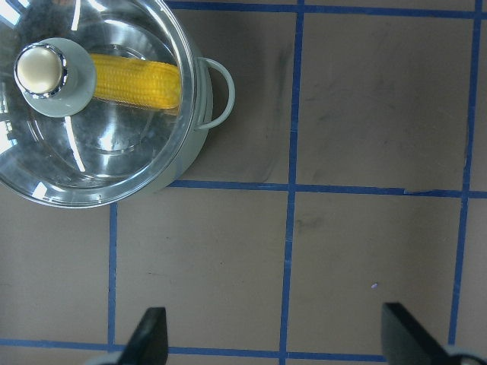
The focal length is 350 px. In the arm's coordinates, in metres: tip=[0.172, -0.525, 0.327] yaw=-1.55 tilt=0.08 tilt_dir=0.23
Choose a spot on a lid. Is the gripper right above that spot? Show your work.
Lid: pixel (115, 145)
Going straight down, the gripper lands at: (259, 221)
Error right in the image ≈ -0.175 m
Error up in the image ≈ 0.104 m
Image right, in the arm's axes = (cos(yaw), sin(yaw)) = (cos(-1.55), sin(-1.55)) = (0.021, -1.000)
Image up, in the arm's axes = (-sin(yaw), cos(yaw)) = (1.000, 0.021)
Move = error right × image right + error up × image up = -0.175 × (0.021, -1.000) + 0.104 × (1.000, 0.021) = (0.100, 0.177) m
New position = tip + move = (0.172, -0.525) + (0.100, 0.177) = (0.272, -0.348) m
Distance to move = √(0.100² + 0.177²) = 0.203 m
Lined up (within 0.02 m)? 0.203 ≥ 0.02, so no
